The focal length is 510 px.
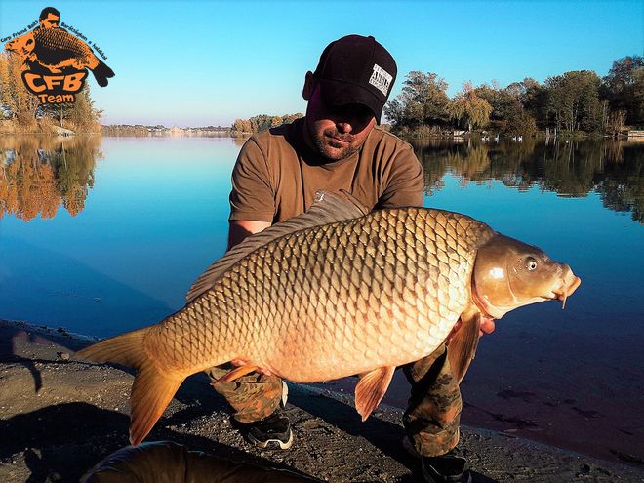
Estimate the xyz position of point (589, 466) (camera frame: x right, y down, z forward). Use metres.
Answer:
(1.11, 0.93, 2.10)

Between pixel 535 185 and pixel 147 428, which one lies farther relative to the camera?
pixel 535 185

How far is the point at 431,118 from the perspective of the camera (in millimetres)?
59156

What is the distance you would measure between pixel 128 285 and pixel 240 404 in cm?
353

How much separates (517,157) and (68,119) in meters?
45.3

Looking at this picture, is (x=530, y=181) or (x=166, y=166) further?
(x=166, y=166)

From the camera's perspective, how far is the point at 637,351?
3.58 m

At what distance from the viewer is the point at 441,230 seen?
152 cm

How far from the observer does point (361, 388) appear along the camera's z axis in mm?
1607

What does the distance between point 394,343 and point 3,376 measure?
2.28 meters

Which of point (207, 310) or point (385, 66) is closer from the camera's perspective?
point (207, 310)

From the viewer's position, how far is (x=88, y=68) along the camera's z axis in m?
23.4

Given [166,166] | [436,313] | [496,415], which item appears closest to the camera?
[436,313]

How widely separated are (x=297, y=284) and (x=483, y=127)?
5964 cm

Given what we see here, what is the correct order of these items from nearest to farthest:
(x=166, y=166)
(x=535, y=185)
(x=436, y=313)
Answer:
(x=436, y=313)
(x=535, y=185)
(x=166, y=166)

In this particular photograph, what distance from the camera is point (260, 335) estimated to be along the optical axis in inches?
62.7

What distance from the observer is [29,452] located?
194cm

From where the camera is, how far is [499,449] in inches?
89.0

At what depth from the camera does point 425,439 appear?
201 centimetres

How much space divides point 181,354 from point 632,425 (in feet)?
7.89

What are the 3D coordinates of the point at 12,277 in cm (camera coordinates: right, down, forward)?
(-342, 40, 562)

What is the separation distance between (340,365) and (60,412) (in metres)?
1.63

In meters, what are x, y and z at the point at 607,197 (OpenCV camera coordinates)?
(6.20, -0.95, 11.05)
